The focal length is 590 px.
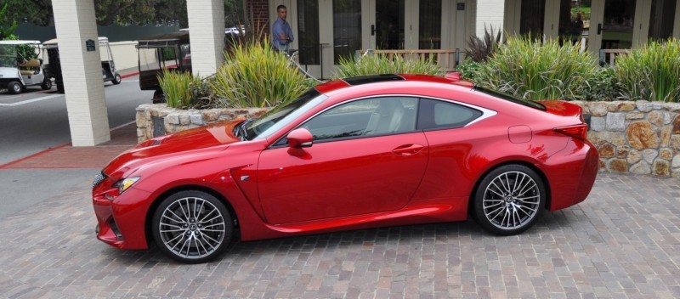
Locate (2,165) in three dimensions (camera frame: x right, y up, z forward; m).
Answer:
(-6.31, -0.29, 11.11)

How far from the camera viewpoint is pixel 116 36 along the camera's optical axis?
129ft

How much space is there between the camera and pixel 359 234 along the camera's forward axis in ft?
19.1

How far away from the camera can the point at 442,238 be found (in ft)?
18.6

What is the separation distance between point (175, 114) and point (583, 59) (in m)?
5.69

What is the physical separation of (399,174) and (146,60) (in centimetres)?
1526

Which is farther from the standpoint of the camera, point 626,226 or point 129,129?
point 129,129

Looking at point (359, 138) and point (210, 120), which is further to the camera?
point (210, 120)

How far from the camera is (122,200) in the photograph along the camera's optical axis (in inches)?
198

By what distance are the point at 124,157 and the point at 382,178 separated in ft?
7.85

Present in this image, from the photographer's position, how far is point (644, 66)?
7.75 metres

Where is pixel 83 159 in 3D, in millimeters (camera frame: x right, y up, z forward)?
(-4815, -184, 11180)

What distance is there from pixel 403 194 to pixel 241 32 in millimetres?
6975

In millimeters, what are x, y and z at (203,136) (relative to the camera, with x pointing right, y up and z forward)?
(-1331, 129, 5805)

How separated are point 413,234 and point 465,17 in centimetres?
1088

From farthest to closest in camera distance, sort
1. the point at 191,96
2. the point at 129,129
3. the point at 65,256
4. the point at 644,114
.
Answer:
the point at 129,129
the point at 191,96
the point at 644,114
the point at 65,256

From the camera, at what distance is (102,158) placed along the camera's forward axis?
11109mm

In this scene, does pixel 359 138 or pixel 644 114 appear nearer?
pixel 359 138

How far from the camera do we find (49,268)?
5.42 metres

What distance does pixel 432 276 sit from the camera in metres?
4.84

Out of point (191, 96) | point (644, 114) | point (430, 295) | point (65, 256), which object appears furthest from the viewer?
point (191, 96)

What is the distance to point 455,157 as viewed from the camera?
210 inches

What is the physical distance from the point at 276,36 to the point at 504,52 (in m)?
6.04
